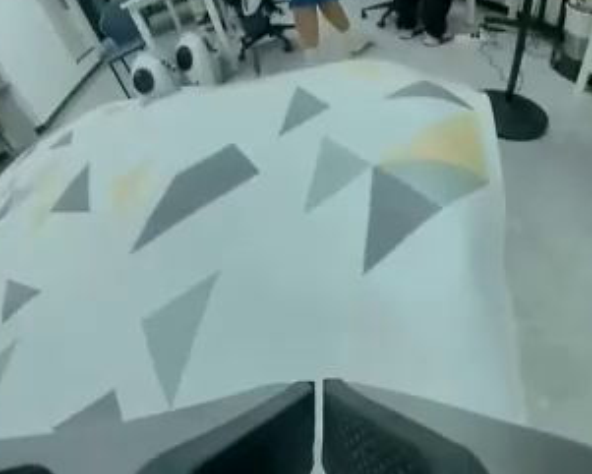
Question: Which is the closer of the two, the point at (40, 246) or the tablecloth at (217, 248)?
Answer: The tablecloth at (217, 248) is the nearer one.

